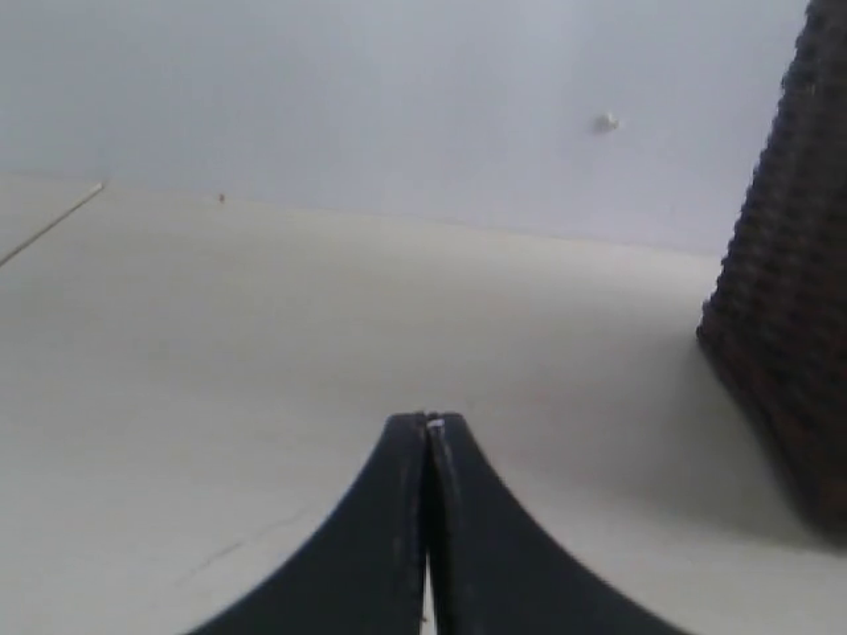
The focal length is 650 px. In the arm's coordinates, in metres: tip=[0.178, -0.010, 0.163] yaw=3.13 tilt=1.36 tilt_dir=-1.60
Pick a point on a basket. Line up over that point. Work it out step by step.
Basket: at (793, 265)
Spot straight below the gripper: below the picture
Error right in the picture ≈ 0.248 m
Error up in the picture ≈ 0.279 m
Picture right, in the arm's axes = (cos(yaw), sin(yaw)) = (cos(3.13), sin(3.13)) = (-1.000, 0.012)
Picture up, in the arm's axes = (-sin(yaw), cos(yaw)) = (-0.012, -1.000)
Move = error right * picture right + error up * picture up = 0.248 * (-1.000, 0.012) + 0.279 * (-0.012, -1.000) = (-0.251, -0.276) m
New position = tip + move = (0.178, -0.010) + (-0.251, -0.276) = (-0.073, -0.286) m
Length of the move = sqrt((-0.251)^2 + (-0.276)^2) = 0.373 m
Already lined up (within 0.02 m)? 0.373 >= 0.02, so no
